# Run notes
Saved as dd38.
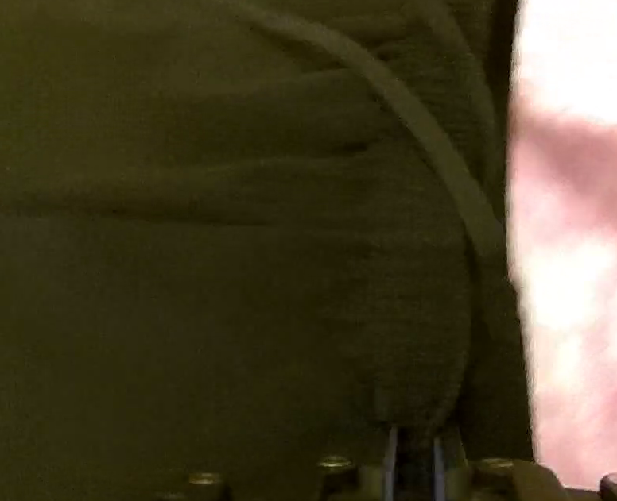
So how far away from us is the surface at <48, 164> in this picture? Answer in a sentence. The camera is separated from the surface at <48, 164> by 23.0 cm.
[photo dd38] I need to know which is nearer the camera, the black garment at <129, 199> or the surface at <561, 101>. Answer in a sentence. Depth-wise, of the black garment at <129, 199> and the surface at <561, 101>, the nearer is the black garment at <129, 199>.
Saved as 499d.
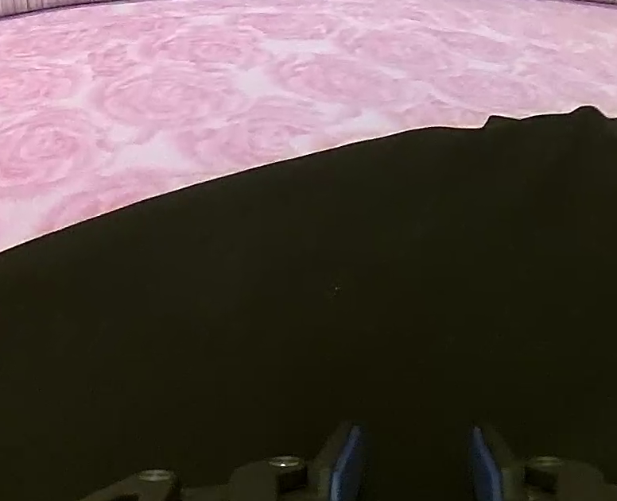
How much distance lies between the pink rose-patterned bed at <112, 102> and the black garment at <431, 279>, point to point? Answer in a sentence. The pink rose-patterned bed at <112, 102> and the black garment at <431, 279> sit about 30.9 cm from each other.
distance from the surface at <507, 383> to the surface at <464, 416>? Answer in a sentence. The straight-line distance between the surface at <507, 383> and the surface at <464, 416> is 2.1 cm.
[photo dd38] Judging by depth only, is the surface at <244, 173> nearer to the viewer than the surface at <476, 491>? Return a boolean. False
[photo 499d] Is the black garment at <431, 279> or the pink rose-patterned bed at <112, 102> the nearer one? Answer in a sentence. Of the pink rose-patterned bed at <112, 102> and the black garment at <431, 279>, the one nearer the lens is the black garment.
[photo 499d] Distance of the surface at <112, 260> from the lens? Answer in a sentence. From the lens, the surface at <112, 260> is about 21.6 cm away.
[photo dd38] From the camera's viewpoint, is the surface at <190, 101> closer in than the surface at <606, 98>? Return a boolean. True
